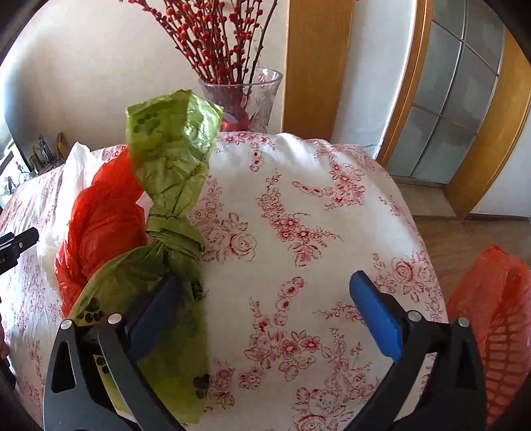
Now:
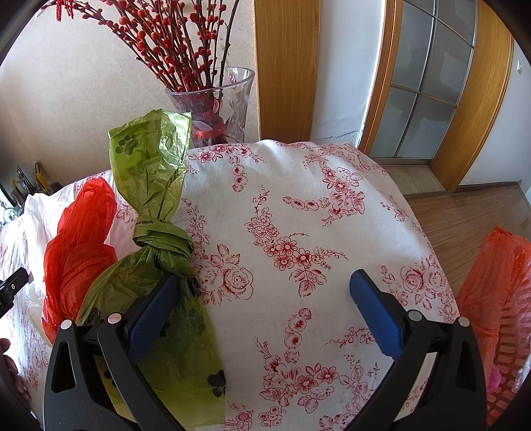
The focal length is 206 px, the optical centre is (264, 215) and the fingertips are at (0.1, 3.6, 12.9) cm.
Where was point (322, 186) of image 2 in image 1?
[328, 176]
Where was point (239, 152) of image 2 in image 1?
[259, 140]
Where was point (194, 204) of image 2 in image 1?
[214, 176]
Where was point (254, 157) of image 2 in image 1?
[271, 145]
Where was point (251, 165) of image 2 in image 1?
[268, 152]
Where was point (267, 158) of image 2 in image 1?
[283, 148]
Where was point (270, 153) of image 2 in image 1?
[286, 143]
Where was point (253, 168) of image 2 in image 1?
[269, 154]
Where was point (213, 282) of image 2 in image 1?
[220, 243]
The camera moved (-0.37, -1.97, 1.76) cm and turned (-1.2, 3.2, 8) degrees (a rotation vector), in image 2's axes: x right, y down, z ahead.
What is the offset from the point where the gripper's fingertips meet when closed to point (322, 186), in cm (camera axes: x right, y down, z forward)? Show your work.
In image 1: (328, 176)
Lens distortion: small
Without the rotation = (328, 176) rotated by (1.2, -3.2, -8) degrees = (310, 164)
Disparity in y = 164 - 186 = -22 px
Pixels from centre = 164 - 215 = -51 px
Depth = (focal length * move down - pixels from centre * move ahead) / disparity = (206 * (-1.97) - (-51) * 1.76) / (-22) = (-405.82 - (-89.76)) / (-22) = -316.06 / (-22) = 14.4 cm
Right of the camera: about 4.2 cm
Down from the camera: about -2.1 cm
Offset = (right, down, depth) - fingertips = (4.2, -2.1, 14.4) - (0.1, 3.6, 12.9) = (4.1, -5.7, 1.5) cm
Between the fingers? no
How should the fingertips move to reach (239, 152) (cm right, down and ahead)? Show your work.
In image 1: (259, 140)
Lens distortion: too large to triangulate
Depth: about 15.7 cm
Right of the camera: about -2.0 cm
Down from the camera: about -5.0 cm
Offset = (right, down, depth) - fingertips = (-2.0, -5.0, 15.7) - (0.1, 3.6, 12.9) = (-2.1, -8.6, 2.8) cm
Between the fingers? no
